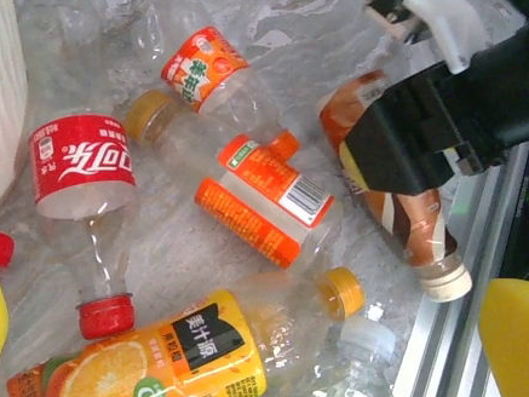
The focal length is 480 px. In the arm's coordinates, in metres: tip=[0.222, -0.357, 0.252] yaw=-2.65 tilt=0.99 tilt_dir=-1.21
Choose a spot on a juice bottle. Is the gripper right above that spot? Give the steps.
Juice bottle: pixel (145, 363)
Spot straight below the gripper: (175, 367)
Error right in the image ≈ -0.014 m
Error up in the image ≈ 0.001 m
Image right, in the arm's axes = (cos(yaw), sin(yaw)) = (cos(-2.65), sin(-2.65)) = (-0.882, -0.472)
Image up, in the arm's axes = (-sin(yaw), cos(yaw)) = (0.472, -0.882)
Move = error right × image right + error up × image up = -0.014 × (-0.882, -0.472) + 0.001 × (0.472, -0.882) = (0.013, 0.006) m
New position = tip + move = (0.222, -0.357) + (0.013, 0.006) = (0.235, -0.351) m
Distance to move = √(0.013² + 0.006²) = 0.014 m
Lined up (within 0.02 m)? 0.014 < 0.02, so yes
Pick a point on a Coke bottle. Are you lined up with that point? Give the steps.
Coke bottle: pixel (85, 165)
Spot straight below the gripper: (175, 367)
Error right in the image ≈ -0.060 m
Error up in the image ≈ 0.105 m
Image right, in the arm's axes = (cos(yaw), sin(yaw)) = (cos(-2.65), sin(-2.65)) = (-0.882, -0.472)
Image up, in the arm's axes = (-sin(yaw), cos(yaw)) = (0.472, -0.882)
Move = error right × image right + error up × image up = -0.060 × (-0.882, -0.472) + 0.105 × (0.472, -0.882) = (0.102, -0.064) m
New position = tip + move = (0.222, -0.357) + (0.102, -0.064) = (0.324, -0.421) m
Distance to move = √(0.102² + (-0.064)²) = 0.120 m
Lined up (within 0.02 m)? 0.120 ≥ 0.02, so no
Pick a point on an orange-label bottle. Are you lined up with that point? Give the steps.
Orange-label bottle: pixel (259, 201)
Spot straight below the gripper: (175, 367)
Error right in the image ≈ 0.046 m
Error up in the image ≈ 0.093 m
Image right, in the arm's axes = (cos(yaw), sin(yaw)) = (cos(-2.65), sin(-2.65)) = (-0.882, -0.472)
Image up, in the arm's axes = (-sin(yaw), cos(yaw)) = (0.472, -0.882)
Move = error right × image right + error up × image up = 0.046 × (-0.882, -0.472) + 0.093 × (0.472, -0.882) = (0.003, -0.104) m
New position = tip + move = (0.222, -0.357) + (0.003, -0.104) = (0.225, -0.461) m
Distance to move = √(0.003² + (-0.104)²) = 0.104 m
Lined up (within 0.02 m)? 0.104 ≥ 0.02, so no
